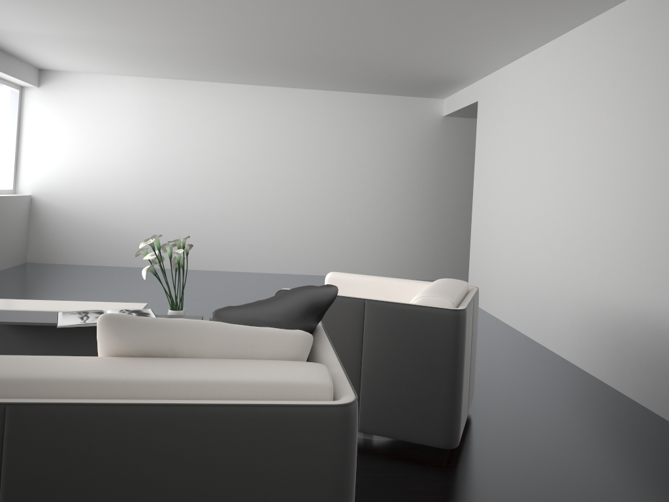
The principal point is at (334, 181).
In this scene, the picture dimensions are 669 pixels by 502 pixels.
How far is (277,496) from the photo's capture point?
4.22ft

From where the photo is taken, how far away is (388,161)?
25.8ft

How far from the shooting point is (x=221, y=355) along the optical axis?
58.7 inches

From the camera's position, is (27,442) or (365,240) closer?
(27,442)

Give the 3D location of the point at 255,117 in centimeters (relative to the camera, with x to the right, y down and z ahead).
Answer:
(-105, -86, 771)

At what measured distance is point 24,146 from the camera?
24.4 ft

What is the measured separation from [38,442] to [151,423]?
0.77ft

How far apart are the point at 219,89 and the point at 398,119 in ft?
8.04

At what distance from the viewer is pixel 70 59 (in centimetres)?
668

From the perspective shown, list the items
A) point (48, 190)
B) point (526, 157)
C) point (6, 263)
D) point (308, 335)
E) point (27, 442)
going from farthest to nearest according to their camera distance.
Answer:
point (48, 190)
point (6, 263)
point (526, 157)
point (308, 335)
point (27, 442)

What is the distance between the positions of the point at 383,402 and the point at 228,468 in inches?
56.9

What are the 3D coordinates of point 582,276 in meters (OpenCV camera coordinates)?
(1.77, 0.68, 4.10)

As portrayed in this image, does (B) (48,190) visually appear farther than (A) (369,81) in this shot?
Yes

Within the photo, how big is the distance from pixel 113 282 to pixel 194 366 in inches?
215

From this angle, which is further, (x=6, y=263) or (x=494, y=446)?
(x=6, y=263)

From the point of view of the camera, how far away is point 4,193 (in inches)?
281

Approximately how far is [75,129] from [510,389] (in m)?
6.27

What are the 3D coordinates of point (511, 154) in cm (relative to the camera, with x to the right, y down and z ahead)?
(169, -26, 551)

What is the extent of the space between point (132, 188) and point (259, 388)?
6690 mm

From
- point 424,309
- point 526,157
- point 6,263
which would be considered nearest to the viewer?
point 424,309

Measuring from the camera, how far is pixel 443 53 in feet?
17.8

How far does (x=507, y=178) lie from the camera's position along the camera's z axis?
5.55 metres

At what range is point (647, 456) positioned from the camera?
2.67m
